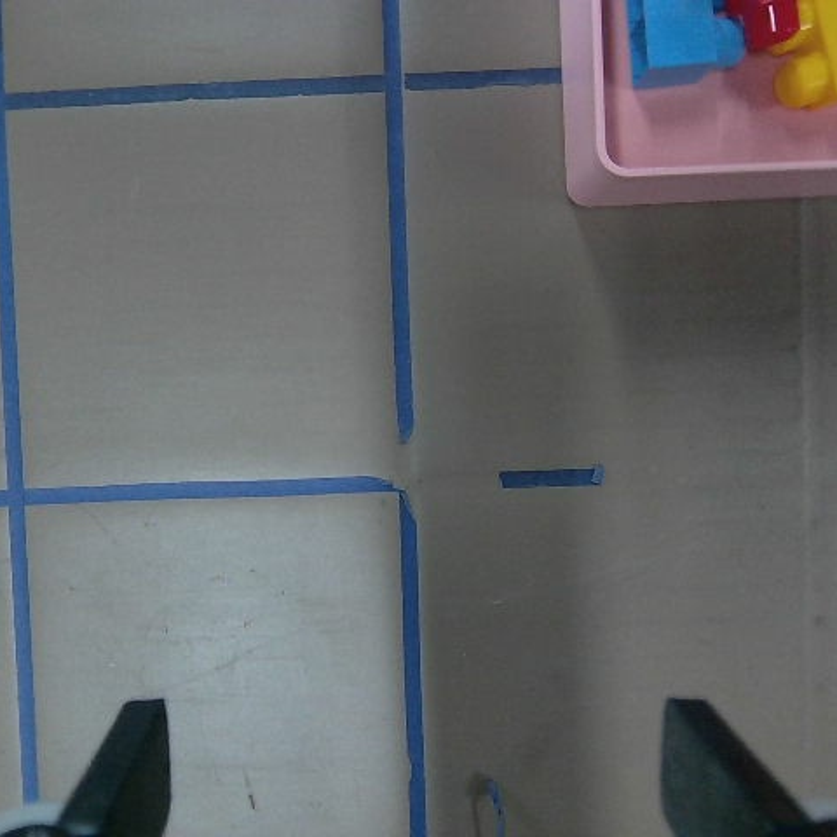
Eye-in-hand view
**Question:** Please estimate how far the blue block @ (680,42) lies ahead of the gripper tips along its pointing axis. Give it in centimeters.
**Answer:** 31.0 centimetres

**Question:** How far does the camera sit from the pink box @ (715,138)? Give it in centimeters.
**Answer:** 47.6 centimetres

**Question:** Aligning with the pink box @ (715,138). Lateral correction? Vertical correction? Give it in centimeters.
**Answer:** Right by 19.5 centimetres, up by 18.7 centimetres

**Question:** how much do we shift the wrist sideways to center the fingers on the blue block @ (680,42)
Give it in centimeters.
**Answer:** Right by 16.1 centimetres

